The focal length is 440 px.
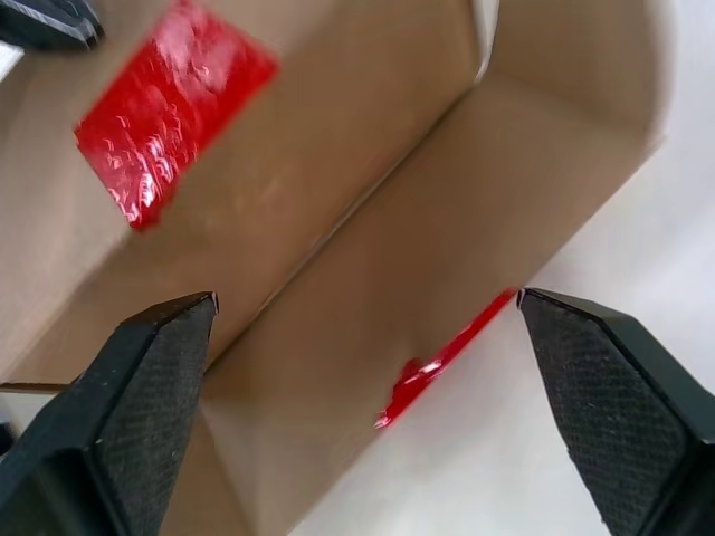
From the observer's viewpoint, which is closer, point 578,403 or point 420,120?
point 578,403

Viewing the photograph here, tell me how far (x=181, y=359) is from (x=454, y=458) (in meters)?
0.07

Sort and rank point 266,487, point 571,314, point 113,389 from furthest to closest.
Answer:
point 266,487 > point 571,314 > point 113,389

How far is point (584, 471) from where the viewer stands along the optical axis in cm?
7.7

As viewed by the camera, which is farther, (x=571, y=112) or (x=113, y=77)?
(x=571, y=112)

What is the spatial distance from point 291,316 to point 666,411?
112 millimetres

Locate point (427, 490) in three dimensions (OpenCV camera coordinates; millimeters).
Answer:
(19, 57, 111)

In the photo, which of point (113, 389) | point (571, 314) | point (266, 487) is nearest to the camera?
point (113, 389)

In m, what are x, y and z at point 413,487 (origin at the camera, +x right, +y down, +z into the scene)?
(0.016, 0.057, 0.112)

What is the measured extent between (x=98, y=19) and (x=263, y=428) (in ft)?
0.38

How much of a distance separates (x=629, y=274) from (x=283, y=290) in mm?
106

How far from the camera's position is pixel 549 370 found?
0.297 ft

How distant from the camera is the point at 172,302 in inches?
3.64

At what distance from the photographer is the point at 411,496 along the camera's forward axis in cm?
11.3

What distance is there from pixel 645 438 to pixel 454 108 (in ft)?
0.39

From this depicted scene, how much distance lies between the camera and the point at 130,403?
0.06 m

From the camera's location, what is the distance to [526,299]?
0.10 meters

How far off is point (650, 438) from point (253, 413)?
11.0 cm

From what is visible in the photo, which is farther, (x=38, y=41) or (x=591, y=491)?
(x=38, y=41)

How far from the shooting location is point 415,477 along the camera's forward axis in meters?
0.11

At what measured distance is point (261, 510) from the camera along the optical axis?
124mm

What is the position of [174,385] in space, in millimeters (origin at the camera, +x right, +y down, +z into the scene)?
(-31, 21, 77)

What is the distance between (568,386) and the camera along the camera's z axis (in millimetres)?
83
